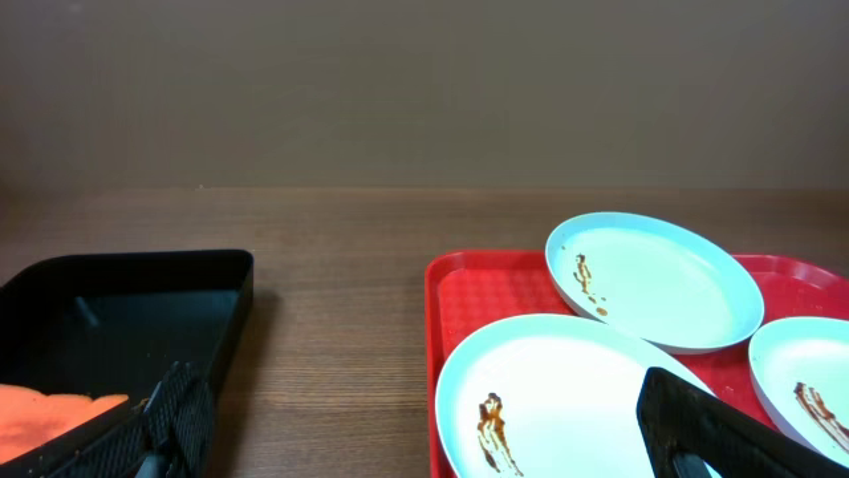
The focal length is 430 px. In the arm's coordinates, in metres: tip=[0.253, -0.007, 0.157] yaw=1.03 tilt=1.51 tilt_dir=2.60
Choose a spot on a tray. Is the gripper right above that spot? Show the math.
Tray: at (487, 286)
Going straight down, the gripper lands: below the image
Gap right in the image ≈ 0.065 m
Gap up in the image ≈ 0.270 m
Image right, in the arm's axes = (cos(yaw), sin(yaw)) = (cos(1.03), sin(1.03)) = (0.515, 0.857)
Image up, in the arm's axes = (-sin(yaw), cos(yaw)) = (-0.857, 0.515)
Move = gap right × image right + gap up × image up = 0.065 × (0.515, 0.857) + 0.270 × (-0.857, 0.515) = (-0.198, 0.195) m
New position = tip + move = (0.253, -0.007) + (-0.198, 0.195) = (0.055, 0.188) m
Length of the move = √((-0.198)² + 0.195²) = 0.278 m
Lined up (within 0.02 m)? 0.278 ≥ 0.02, so no
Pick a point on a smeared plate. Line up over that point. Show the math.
Smeared plate: at (800, 344)
Going straight down, the gripper lands: below the image
Gap right in the image ≈ 0.308 m
Gap up in the image ≈ 0.190 m
Image right, in the arm's axes = (cos(yaw), sin(yaw)) = (cos(1.03), sin(1.03)) = (0.515, 0.857)
Image up, in the arm's axes = (-sin(yaw), cos(yaw)) = (-0.857, 0.515)
Move = gap right × image right + gap up × image up = 0.308 × (0.515, 0.857) + 0.190 × (-0.857, 0.515) = (-0.004, 0.362) m
New position = tip + move = (0.253, -0.007) + (-0.004, 0.362) = (0.249, 0.355) m
Length of the move = √((-0.004)² + 0.362²) = 0.362 m
Lined up already (within 0.02 m)? 0.362 ≥ 0.02, so no
